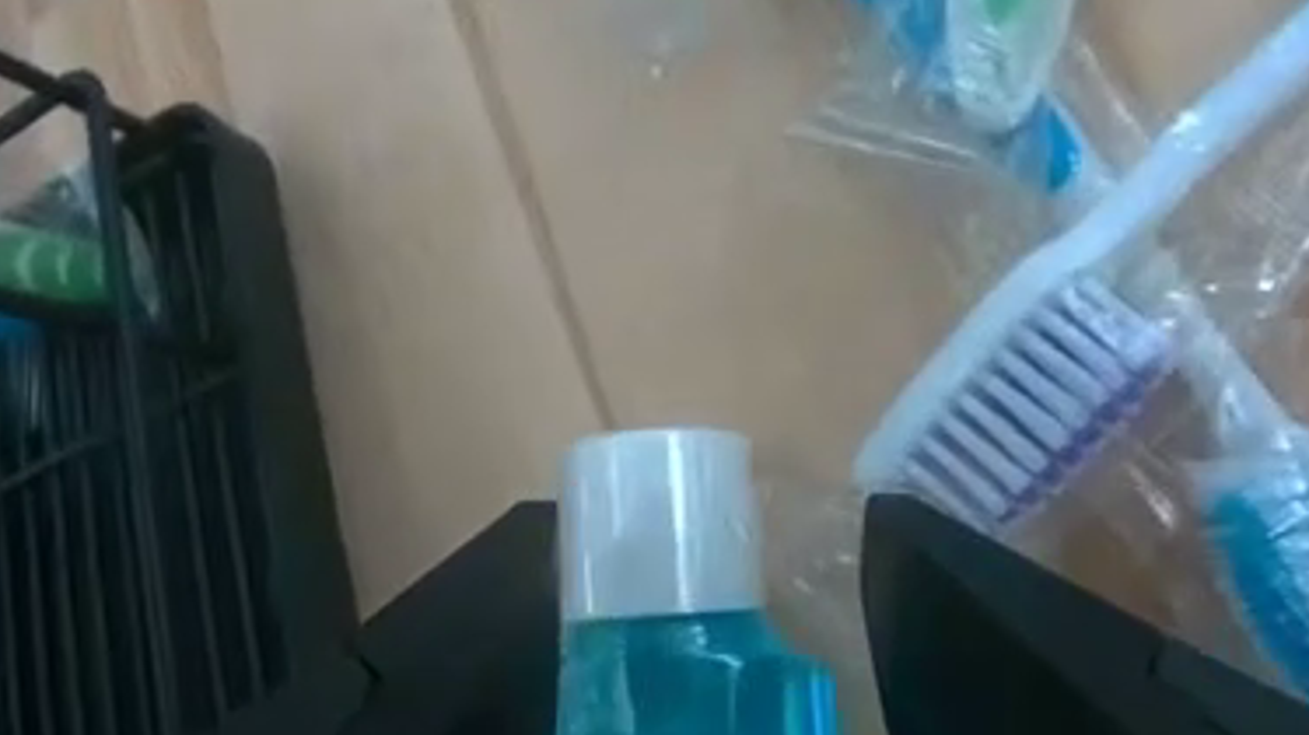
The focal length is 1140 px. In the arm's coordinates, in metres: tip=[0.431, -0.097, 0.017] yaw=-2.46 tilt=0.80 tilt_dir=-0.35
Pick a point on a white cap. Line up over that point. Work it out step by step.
White cap: pixel (663, 530)
Going straight down, the gripper lands at: (724, 540)
Gap right in the picture ~ -0.004 m
Gap up in the picture ~ 0.001 m
Picture right, in the arm's axes = (cos(yaw), sin(yaw)) = (cos(-2.46), sin(-2.46)) = (-0.777, -0.630)
Picture up, in the arm's axes = (-sin(yaw), cos(yaw)) = (0.630, -0.777)
Move = gap right * picture right + gap up * picture up = -0.004 * (-0.777, -0.630) + 0.001 * (0.630, -0.777) = (0.004, 0.002) m
New position = tip + move = (0.431, -0.097) + (0.004, 0.002) = (0.435, -0.095) m
Length of the move = sqrt(0.004**2 + 0.002**2) = 0.004 m
Lined up before moving (within 0.02 m)? 0.004 < 0.02, so yes
